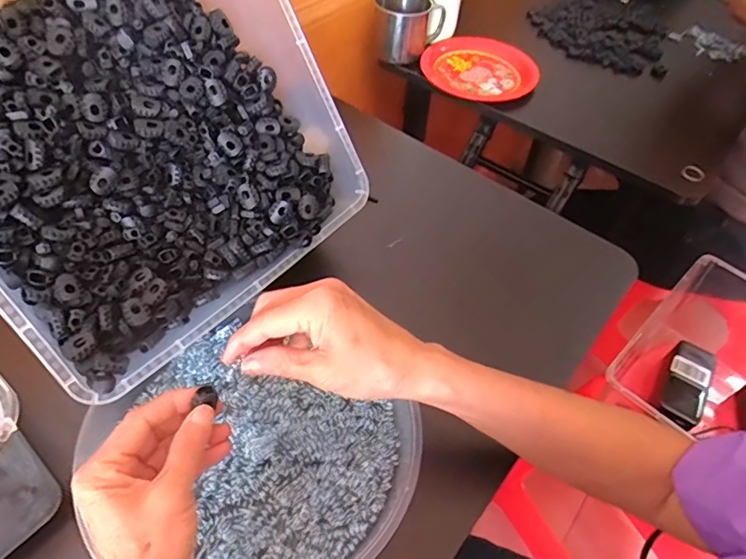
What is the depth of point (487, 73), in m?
0.75
